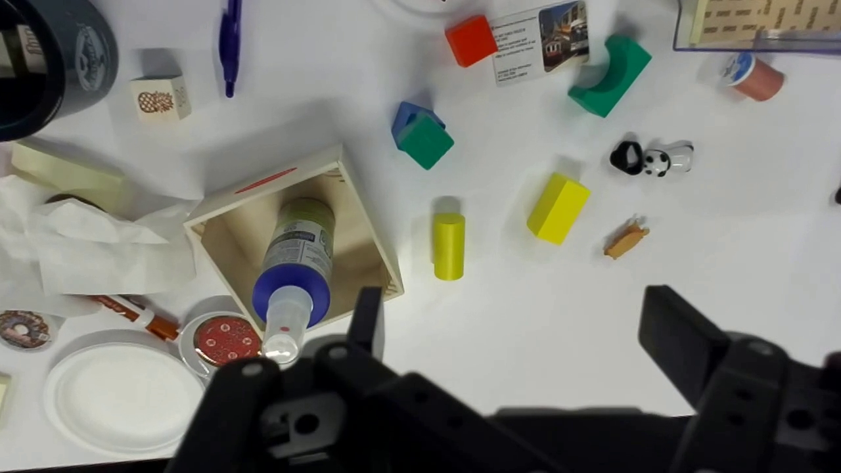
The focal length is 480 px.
### To grab the notched green block at (596, 97) from the side while staying clear of the blue block at (407, 112), approach from its left or right side, camera's view?
(a) left
(b) right
b

### Reading the scene right to left like a line of text, which comes first, the notched green block at (596, 97) or the green cube at (424, 140)?
(a) the green cube
(b) the notched green block
b

### If the image is given a quarter turn counterclockwise, would the blue block at (407, 112) end up below or above the card at (541, 33)?
(a) above
(b) below
b

